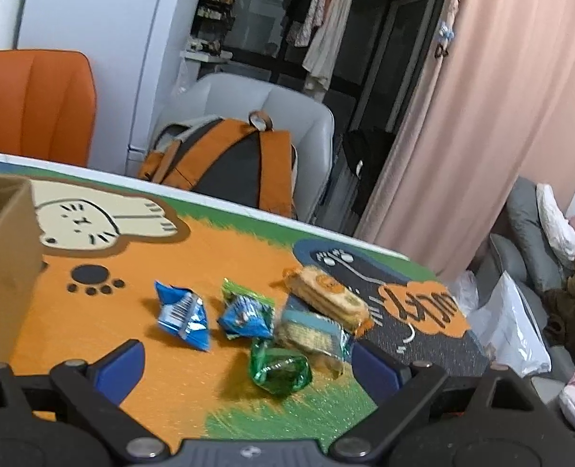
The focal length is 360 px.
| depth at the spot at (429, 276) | 0.517 m |
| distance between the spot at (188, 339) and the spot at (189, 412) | 0.058 m |
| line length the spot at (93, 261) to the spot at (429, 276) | 0.460 m |
